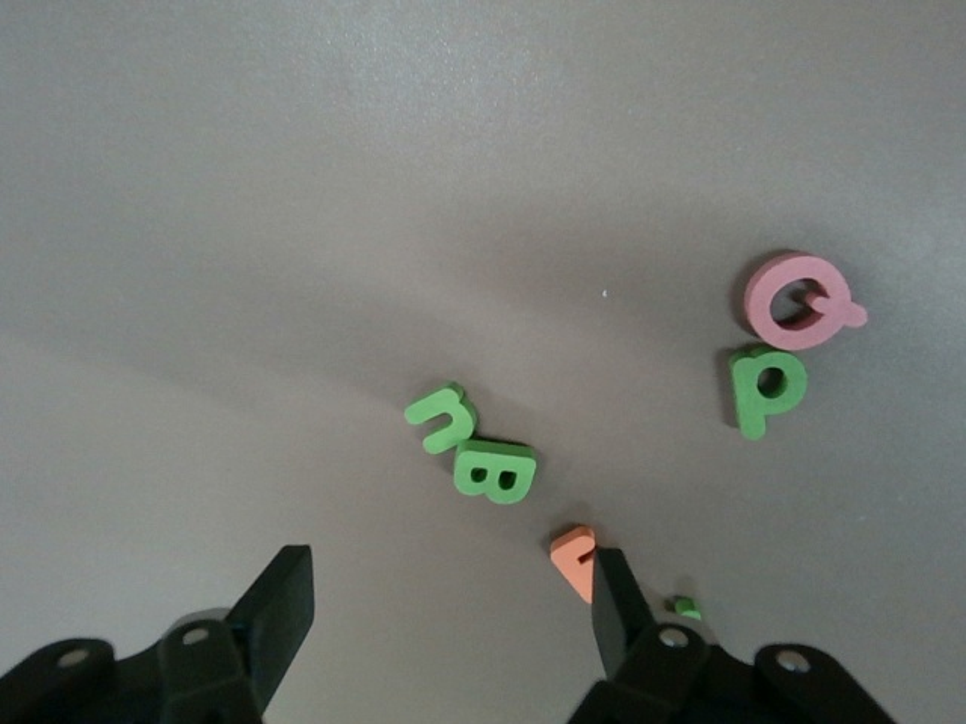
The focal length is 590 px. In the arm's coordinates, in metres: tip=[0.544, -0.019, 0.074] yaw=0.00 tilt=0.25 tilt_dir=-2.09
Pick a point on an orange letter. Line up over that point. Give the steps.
Orange letter: at (572, 555)
Where the gripper would land: (483, 471)
Gap right in the picture ≈ 0.036 m
Gap up in the picture ≈ -0.041 m
Picture right, in the arm's axes = (cos(yaw), sin(yaw)) = (cos(0.00), sin(0.00)) = (1.000, 0.000)
Picture up, in the arm's axes = (-sin(yaw), cos(yaw)) = (0.000, 1.000)
Move = gap right × picture right + gap up × picture up = 0.036 × (1.000, 0.000) + (-0.041) × (0.000, 1.000) = (0.036, -0.041) m
Goal = tip + move = (0.544, -0.019) + (0.036, -0.041) = (0.580, -0.060) m
Length of the move = √(0.036² + (-0.041)²) = 0.055 m
Lined up before the move (within 0.02 m)? 0.055 ≥ 0.02, so no
